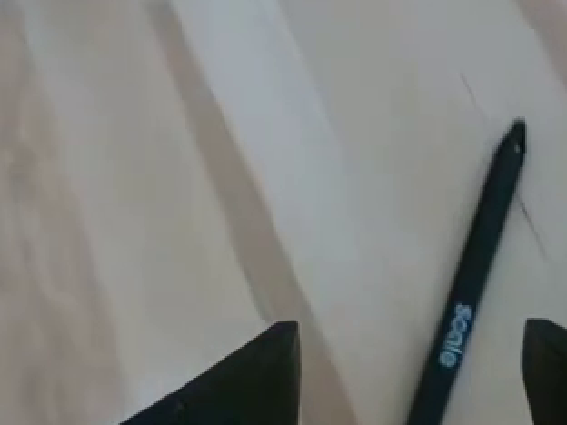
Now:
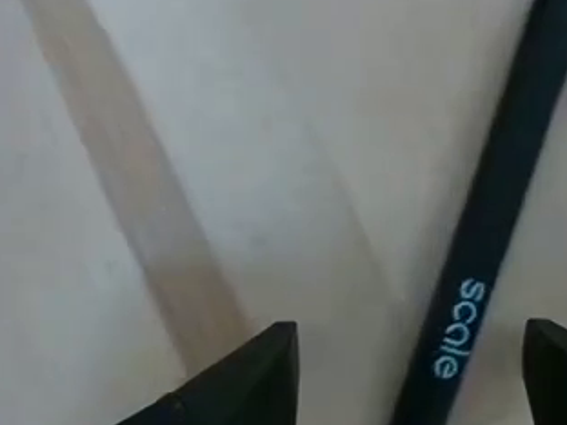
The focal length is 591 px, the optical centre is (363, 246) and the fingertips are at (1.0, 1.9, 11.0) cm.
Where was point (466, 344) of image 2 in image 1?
[461, 345]
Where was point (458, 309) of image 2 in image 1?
[455, 322]
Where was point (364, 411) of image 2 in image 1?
[396, 391]
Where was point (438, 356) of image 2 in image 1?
[442, 351]
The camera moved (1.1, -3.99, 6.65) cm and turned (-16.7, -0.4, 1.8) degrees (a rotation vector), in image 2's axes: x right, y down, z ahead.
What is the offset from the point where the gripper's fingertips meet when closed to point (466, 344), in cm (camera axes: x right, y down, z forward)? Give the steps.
Same point in image 1: (461, 345)
Lens distortion: small
Without the rotation = (461, 345) rotated by (16.7, 0.4, -1.8) degrees = (465, 168)
Parallax in y = 168 - 344 = -176 px
Pixels from centre = 168 - 246 = -78 px
Depth = (focal length * move down - pixels from centre * move ahead) / parallax = (591 * (-3.99) - (-78) * 6.65) / (-176) = (-2358.09 - (-518.7)) / (-176) = -1839.39 / (-176) = 10.5 cm
Right of the camera = (x - centre x) * depth / focal length = (466 - 363) * 10.5 / 591 = 1.8 cm
Down from the camera = (y - centre y) * depth / focal length = (344 - 246) * 10.5 / 591 = 1.7 cm
From the fingertips = (right, down, depth) - fingertips = (1.8, 1.7, 10.5) - (1.0, 1.9, 11.0) = (0.8, -0.2, -0.5) cm
Between the fingers? yes
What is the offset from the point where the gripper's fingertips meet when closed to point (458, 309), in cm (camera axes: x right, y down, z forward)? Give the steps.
Same point in image 1: (455, 322)
Lens distortion: small
Without the rotation = (455, 322) rotated by (16.7, 0.4, -1.8) degrees = (459, 145)
Parallax in y = 145 - 309 = -164 px
Pixels from centre = 145 - 246 = -101 px
Depth = (focal length * move down - pixels from centre * move ahead) / parallax = (591 * (-3.99) - (-101) * 6.65) / (-164) = (-2358.09 - (-671.65)) / (-164) = -1686.44 / (-164) = 10.3 cm
Right of the camera = (x - centre x) * depth / focal length = (458 - 363) * 10.3 / 591 = 1.7 cm
Down from the camera = (y - centre y) * depth / focal length = (309 - 246) * 10.3 / 591 = 1.1 cm
From the fingertips = (right, down, depth) - fingertips = (1.7, 1.1, 10.3) - (1.0, 1.9, 11.0) = (0.7, -0.8, -0.7) cm
Between the fingers? yes
